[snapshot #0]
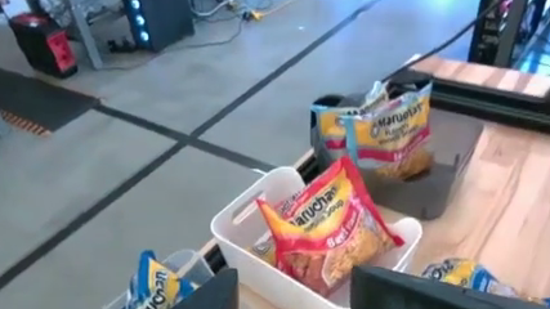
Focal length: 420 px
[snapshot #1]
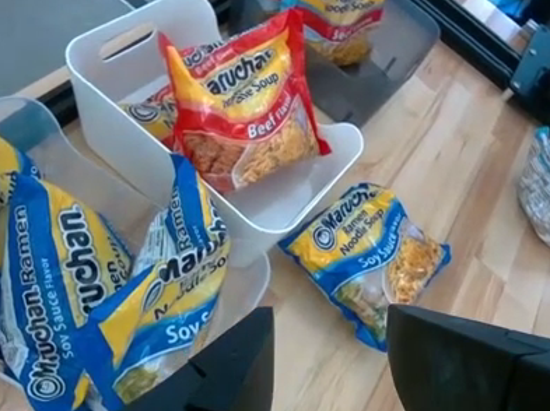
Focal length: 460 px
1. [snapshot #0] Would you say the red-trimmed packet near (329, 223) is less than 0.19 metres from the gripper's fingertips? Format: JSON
{"result": false}
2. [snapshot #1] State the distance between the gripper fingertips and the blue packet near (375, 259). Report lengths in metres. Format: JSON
{"result_m": 0.275}
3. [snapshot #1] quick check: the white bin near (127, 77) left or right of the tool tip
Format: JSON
{"result": "left"}
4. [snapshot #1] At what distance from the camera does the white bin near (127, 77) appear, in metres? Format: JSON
{"result_m": 0.364}
